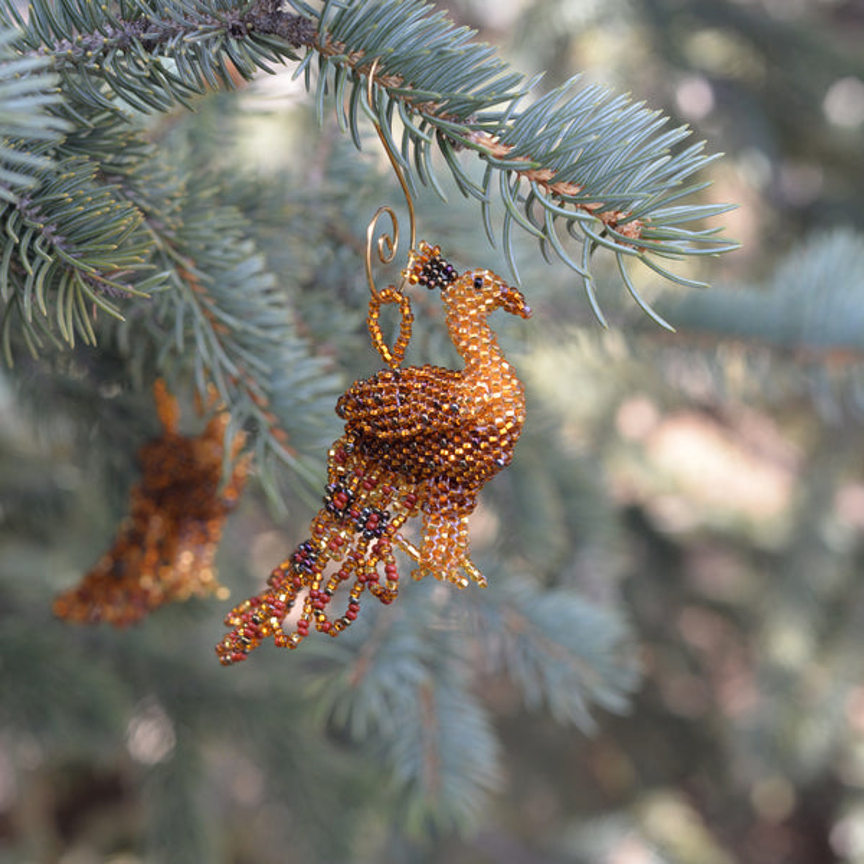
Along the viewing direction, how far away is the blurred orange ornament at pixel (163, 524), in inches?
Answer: I'd say 12.0 in.
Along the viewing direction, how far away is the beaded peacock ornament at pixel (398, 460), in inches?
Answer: I'd say 9.5 in.
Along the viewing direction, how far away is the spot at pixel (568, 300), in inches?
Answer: I'd say 15.3 in.
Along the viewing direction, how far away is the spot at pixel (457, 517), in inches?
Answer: I'd say 9.6 in.
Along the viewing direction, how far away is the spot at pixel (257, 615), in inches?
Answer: I'd say 9.4 in.
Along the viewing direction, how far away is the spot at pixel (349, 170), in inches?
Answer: I'd say 13.3 in.
